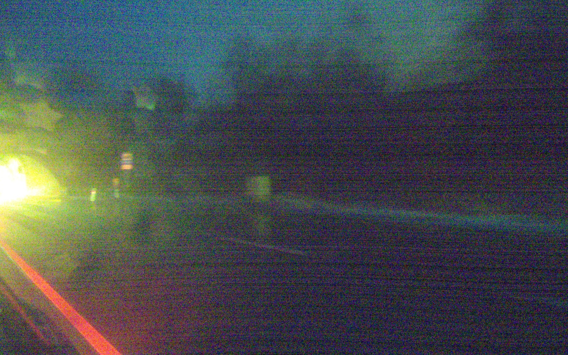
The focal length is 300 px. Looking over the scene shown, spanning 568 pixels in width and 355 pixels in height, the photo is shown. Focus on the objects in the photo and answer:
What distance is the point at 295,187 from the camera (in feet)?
55.5

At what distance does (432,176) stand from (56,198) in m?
30.6

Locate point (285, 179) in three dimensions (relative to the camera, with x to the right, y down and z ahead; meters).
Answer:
(0.37, 0.17, 18.16)

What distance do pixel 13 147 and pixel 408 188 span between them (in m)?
42.5

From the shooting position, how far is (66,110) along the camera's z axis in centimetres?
3609

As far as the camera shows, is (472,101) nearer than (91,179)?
Yes

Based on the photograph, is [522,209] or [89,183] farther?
[89,183]

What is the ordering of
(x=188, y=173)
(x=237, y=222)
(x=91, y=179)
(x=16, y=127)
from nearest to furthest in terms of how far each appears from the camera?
(x=237, y=222), (x=188, y=173), (x=91, y=179), (x=16, y=127)

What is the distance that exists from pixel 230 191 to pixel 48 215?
31.7 feet

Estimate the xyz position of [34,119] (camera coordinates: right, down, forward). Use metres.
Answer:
(-31.73, -7.15, 38.21)

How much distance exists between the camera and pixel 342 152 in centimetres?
1650

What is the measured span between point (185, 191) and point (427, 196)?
18051mm

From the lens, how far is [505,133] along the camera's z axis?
13157 millimetres

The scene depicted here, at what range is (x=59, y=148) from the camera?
36546 mm

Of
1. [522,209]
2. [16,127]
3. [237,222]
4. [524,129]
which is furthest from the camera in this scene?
[16,127]

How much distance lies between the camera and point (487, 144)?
11.7m

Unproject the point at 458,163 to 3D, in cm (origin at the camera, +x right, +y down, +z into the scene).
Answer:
(770, -54, 1273)

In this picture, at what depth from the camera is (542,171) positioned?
10.5m

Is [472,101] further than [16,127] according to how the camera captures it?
No

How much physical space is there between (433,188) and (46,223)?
15.2 metres

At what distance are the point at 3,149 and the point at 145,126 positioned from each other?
15.8 m

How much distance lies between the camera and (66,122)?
33998mm

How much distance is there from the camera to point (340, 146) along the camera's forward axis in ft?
53.0
